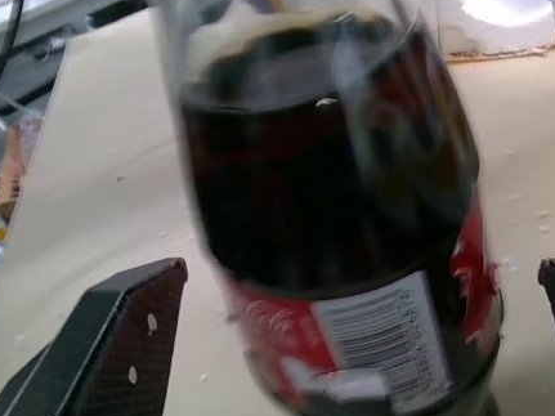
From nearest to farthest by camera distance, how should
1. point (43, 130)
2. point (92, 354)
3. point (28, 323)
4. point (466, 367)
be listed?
1. point (92, 354)
2. point (466, 367)
3. point (28, 323)
4. point (43, 130)

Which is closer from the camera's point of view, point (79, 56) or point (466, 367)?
point (466, 367)

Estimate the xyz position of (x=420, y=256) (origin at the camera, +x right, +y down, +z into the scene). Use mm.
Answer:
(23, 8, 80)

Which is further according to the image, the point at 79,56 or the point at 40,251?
the point at 79,56

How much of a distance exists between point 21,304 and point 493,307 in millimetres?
244

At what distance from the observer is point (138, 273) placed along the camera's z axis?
0.089m

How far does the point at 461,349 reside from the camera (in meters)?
0.093

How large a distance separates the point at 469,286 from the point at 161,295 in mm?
55

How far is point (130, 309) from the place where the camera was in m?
0.076

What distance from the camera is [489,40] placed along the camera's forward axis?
0.309m

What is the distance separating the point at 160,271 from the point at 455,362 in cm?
5.8

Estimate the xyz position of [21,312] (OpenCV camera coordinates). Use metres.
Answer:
(-0.131, 0.054, 0.258)

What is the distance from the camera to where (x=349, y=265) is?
79 mm

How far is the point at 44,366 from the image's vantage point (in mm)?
63

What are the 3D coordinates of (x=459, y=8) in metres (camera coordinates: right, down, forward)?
(0.106, -0.116, 0.303)

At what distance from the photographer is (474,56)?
1.031ft

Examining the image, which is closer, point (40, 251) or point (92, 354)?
point (92, 354)

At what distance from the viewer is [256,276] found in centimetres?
8.4

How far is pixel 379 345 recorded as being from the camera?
8.6 centimetres

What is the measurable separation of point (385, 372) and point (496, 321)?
0.095 feet

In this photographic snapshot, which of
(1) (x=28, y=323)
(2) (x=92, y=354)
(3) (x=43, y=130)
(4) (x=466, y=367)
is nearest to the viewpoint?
(2) (x=92, y=354)

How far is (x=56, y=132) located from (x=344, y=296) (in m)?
0.386

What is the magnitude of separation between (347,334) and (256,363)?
2.8cm
